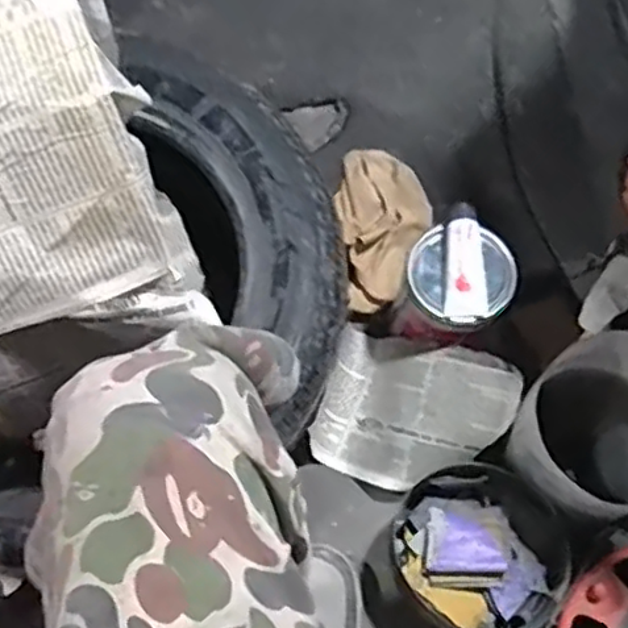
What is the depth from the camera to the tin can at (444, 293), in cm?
76.4
